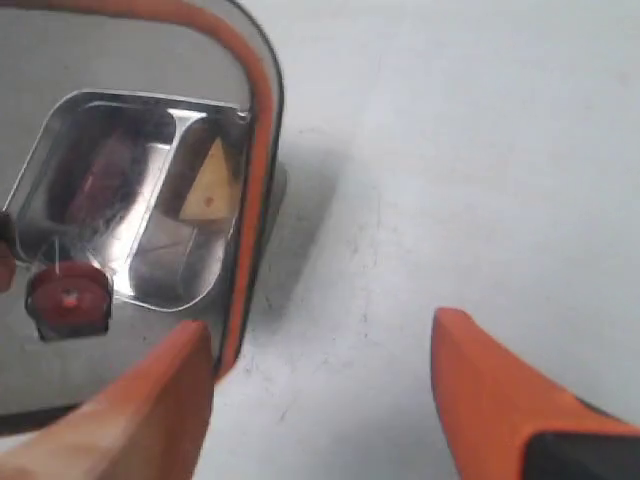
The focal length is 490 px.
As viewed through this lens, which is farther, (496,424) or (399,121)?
(399,121)

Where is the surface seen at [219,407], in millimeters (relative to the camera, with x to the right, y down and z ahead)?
(-69, 131, 346)

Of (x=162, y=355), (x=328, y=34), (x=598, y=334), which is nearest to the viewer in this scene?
(x=162, y=355)

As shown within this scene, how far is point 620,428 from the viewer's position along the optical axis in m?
0.07

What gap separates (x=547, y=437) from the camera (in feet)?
0.22

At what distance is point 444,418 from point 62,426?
0.250 ft

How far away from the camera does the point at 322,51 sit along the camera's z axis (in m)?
0.42

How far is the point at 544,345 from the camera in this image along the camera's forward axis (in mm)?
289

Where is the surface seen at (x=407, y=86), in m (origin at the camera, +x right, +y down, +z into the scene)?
(0.068, -0.101, 0.376)

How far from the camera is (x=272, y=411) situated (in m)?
0.33

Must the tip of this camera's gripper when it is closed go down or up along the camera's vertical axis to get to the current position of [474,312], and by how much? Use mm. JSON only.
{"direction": "down", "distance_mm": 24}

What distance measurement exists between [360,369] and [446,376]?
222 millimetres

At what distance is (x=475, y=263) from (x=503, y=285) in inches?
0.84

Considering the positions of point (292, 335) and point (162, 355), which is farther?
point (292, 335)

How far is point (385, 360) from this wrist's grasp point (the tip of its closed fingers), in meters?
0.21

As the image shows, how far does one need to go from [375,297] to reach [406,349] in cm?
3.9

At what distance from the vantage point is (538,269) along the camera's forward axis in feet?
0.99

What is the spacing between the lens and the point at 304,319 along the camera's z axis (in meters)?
0.34

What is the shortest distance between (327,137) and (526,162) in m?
0.15

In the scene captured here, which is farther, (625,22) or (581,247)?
(625,22)

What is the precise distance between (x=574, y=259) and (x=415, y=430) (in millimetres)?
140

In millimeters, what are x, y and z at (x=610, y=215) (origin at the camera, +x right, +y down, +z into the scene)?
(175, -2, 298)

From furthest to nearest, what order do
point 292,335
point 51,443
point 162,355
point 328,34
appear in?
point 328,34
point 292,335
point 162,355
point 51,443

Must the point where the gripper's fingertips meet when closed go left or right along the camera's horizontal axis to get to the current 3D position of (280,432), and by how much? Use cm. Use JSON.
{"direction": "left", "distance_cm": 2.7}

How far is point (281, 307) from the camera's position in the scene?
1.164ft

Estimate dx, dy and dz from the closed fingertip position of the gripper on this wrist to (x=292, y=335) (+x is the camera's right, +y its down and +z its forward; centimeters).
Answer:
(-2.0, 4.7, 22.5)

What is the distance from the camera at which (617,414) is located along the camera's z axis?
0.873ft
